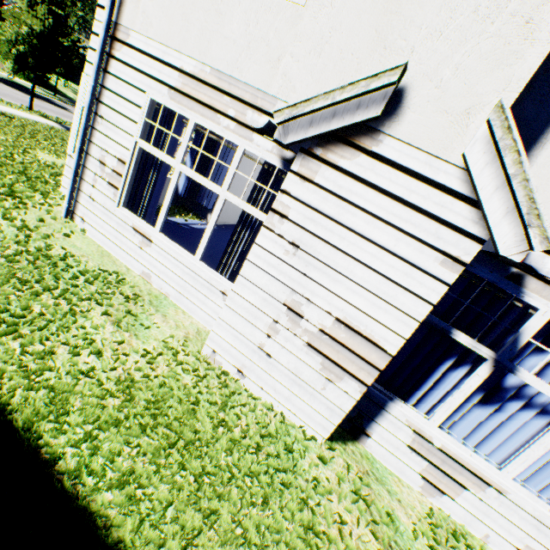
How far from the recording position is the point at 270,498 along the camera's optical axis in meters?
2.58

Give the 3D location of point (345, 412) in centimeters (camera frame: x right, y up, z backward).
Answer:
(83, -162, -326)

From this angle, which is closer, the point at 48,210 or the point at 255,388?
the point at 255,388

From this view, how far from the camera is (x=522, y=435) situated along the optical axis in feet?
11.2

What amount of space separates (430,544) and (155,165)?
637 cm

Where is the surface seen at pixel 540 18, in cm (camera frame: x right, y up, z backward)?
(205, 197, -212)

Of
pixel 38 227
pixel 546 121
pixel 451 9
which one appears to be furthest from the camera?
pixel 38 227

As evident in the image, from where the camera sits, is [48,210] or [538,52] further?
[48,210]

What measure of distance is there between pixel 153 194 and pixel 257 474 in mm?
4439

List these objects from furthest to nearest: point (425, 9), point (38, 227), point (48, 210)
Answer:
1. point (48, 210)
2. point (38, 227)
3. point (425, 9)

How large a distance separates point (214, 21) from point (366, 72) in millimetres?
2237

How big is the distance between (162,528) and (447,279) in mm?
3146

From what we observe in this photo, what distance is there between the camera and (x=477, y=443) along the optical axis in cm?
356

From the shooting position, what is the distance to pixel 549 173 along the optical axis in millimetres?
2686

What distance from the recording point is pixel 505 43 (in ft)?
7.27

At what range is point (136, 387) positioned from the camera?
9.66ft

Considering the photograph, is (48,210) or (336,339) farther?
(48,210)

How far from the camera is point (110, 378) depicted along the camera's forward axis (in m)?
2.95

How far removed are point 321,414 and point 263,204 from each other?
2.99 metres

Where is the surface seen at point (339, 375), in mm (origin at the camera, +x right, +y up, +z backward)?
(758, -1179, -3211)

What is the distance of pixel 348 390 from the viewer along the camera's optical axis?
3199mm

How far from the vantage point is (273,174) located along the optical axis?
406cm

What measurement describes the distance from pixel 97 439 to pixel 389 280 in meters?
3.10
